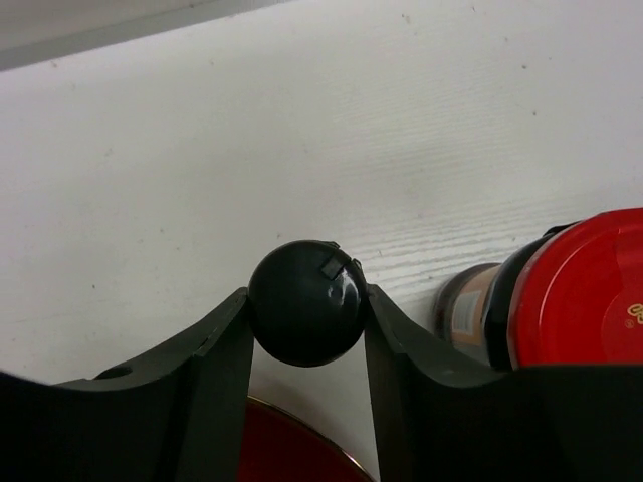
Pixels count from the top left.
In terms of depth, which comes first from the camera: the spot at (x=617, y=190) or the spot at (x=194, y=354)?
the spot at (x=194, y=354)
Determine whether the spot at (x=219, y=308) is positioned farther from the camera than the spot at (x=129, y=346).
no
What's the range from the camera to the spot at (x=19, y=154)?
270 millimetres
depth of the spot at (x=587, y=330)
93 millimetres
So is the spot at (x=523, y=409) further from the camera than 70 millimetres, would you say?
no
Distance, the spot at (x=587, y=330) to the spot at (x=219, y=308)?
97 millimetres
